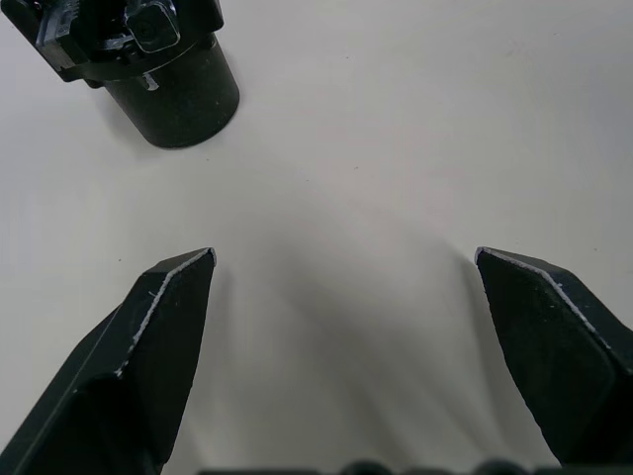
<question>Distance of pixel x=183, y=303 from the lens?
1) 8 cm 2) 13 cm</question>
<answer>1</answer>
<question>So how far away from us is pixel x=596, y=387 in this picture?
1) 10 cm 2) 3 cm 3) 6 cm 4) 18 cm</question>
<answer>3</answer>
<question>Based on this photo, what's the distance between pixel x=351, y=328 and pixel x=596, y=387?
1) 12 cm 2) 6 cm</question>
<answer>2</answer>
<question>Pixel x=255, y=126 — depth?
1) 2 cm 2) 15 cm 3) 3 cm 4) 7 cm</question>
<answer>2</answer>
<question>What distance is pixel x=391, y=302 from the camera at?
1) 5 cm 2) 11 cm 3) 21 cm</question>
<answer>2</answer>
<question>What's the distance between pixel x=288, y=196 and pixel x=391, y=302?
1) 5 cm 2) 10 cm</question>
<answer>1</answer>
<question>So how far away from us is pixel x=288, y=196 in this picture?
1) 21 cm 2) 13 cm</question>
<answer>2</answer>
